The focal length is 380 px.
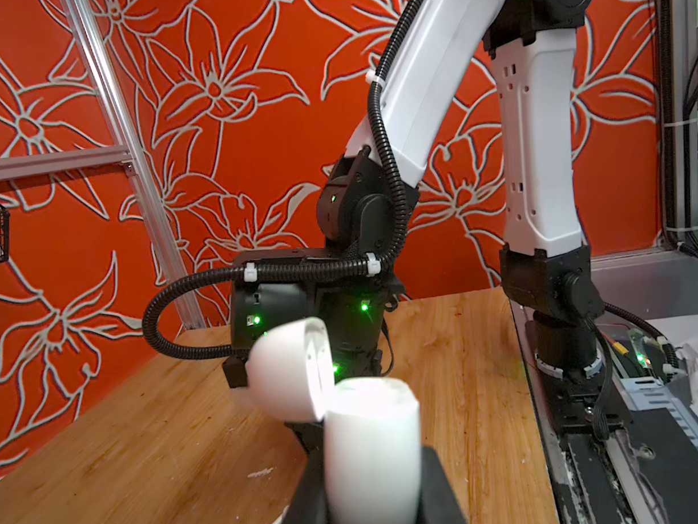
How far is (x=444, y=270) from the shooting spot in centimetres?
77.7

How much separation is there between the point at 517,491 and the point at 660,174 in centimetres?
58.1

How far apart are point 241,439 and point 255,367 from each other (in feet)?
1.514

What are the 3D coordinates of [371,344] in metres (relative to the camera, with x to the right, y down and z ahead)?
(0.020, 0.064, 0.322)

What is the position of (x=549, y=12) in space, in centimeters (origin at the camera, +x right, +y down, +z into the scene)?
(16.8, -19.5, 30.5)

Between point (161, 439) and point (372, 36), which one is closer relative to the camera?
point (161, 439)

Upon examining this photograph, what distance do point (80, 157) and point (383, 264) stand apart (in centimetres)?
73.9

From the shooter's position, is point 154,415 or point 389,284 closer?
point 389,284

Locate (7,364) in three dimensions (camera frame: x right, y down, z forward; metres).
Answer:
(-0.525, 0.147, 0.626)

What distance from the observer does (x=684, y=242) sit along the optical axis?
1.999ft

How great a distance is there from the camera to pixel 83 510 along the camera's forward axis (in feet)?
1.515

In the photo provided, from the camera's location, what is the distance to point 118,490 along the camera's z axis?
1.564ft

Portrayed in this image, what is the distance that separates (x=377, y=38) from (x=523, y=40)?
40.7 cm

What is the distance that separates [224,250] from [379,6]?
577 mm

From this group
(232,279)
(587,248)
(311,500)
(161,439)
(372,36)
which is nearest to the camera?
(311,500)

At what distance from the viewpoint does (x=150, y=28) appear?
782 mm

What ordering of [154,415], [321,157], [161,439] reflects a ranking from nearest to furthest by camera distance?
[161,439] < [154,415] < [321,157]

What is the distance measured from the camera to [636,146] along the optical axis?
0.617m

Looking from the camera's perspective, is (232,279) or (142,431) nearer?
(232,279)

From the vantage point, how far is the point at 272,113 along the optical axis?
2.526 feet

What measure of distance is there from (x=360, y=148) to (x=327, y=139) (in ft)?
1.598

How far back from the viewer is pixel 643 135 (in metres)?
0.609

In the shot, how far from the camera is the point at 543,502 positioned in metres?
0.309
